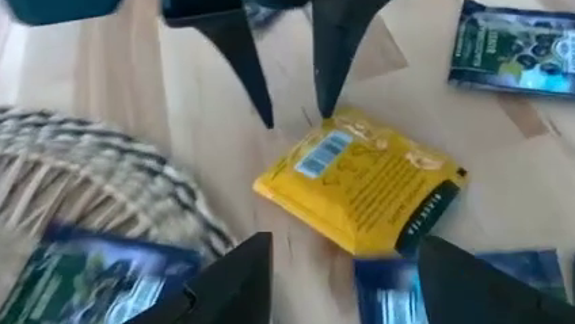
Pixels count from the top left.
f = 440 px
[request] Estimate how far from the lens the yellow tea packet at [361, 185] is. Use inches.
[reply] 7.2 in
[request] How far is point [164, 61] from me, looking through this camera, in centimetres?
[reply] 26.0 cm
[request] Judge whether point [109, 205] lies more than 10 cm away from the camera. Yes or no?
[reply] yes
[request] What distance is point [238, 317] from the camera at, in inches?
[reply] 2.8 in
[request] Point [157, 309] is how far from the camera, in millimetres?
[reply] 66 mm
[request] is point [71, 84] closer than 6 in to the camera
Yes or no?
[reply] no
